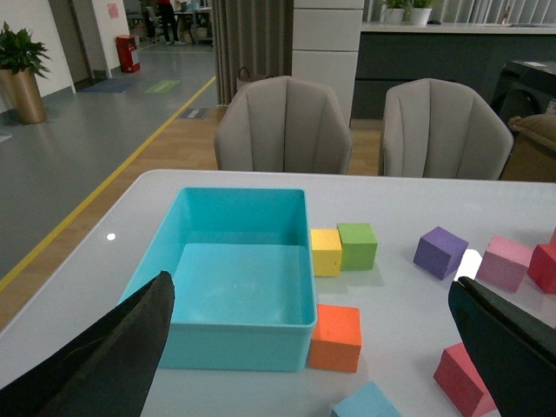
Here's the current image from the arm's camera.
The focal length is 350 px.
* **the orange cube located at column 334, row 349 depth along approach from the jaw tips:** 202 mm
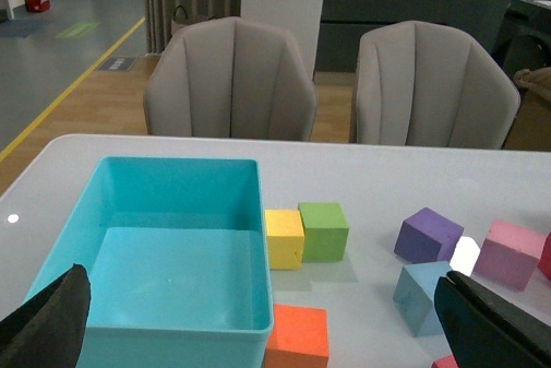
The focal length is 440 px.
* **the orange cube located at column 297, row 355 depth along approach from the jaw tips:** 203 mm
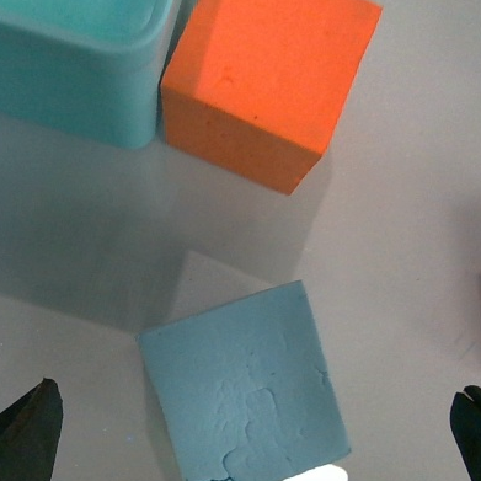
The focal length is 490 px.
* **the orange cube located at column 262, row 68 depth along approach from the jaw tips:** 107 mm
